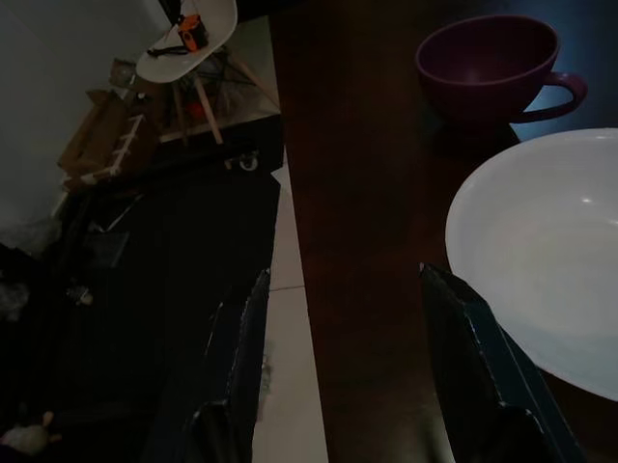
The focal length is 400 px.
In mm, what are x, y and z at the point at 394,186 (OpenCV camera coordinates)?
(61, -34, 298)

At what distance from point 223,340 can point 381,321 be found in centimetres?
17.0

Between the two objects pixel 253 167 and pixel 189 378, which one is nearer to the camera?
pixel 189 378

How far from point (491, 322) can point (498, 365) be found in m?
0.01

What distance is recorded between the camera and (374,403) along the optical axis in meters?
0.20

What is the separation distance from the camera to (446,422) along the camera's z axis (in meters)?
0.09

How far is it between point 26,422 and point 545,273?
106.5 cm

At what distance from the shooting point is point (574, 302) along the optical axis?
0.20m

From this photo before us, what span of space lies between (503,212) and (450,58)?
152 millimetres

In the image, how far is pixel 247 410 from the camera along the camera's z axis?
0.08m

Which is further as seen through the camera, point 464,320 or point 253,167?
point 253,167

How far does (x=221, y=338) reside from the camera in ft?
0.25

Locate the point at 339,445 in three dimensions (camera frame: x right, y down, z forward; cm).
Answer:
(1.3, 10.8, 19.6)

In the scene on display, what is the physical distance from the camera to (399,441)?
190 mm

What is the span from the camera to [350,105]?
37.8cm

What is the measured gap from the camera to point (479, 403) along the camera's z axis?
72 millimetres

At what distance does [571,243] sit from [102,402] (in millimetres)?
974

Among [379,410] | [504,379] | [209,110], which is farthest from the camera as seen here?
[209,110]

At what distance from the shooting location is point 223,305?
0.09 meters

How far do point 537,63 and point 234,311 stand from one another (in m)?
0.30

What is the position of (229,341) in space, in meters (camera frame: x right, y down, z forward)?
(-0.016, 0.021, 0.075)

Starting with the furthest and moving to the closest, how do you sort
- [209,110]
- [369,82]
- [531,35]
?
[209,110]
[369,82]
[531,35]
